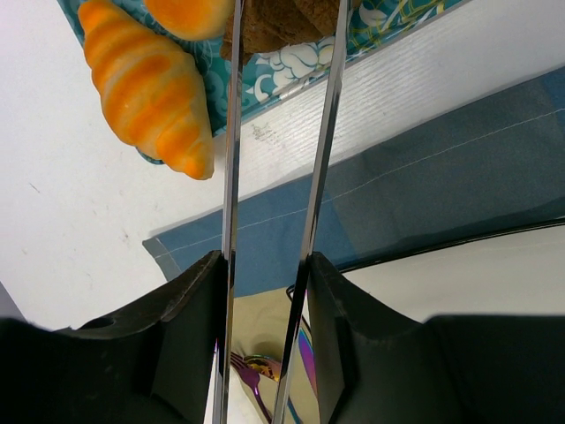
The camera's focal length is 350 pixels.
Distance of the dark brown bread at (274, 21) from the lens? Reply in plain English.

Around 18.7cm.

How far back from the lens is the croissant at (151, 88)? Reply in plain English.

Maybe 22.1cm.

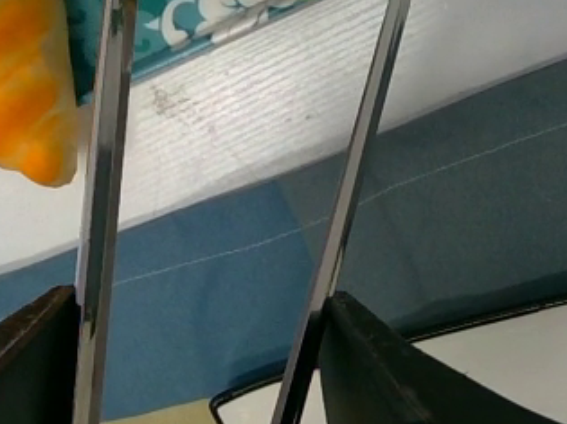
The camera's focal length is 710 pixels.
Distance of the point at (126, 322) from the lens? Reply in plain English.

Around 30.7cm.

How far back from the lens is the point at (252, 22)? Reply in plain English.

Maybe 26.0cm.

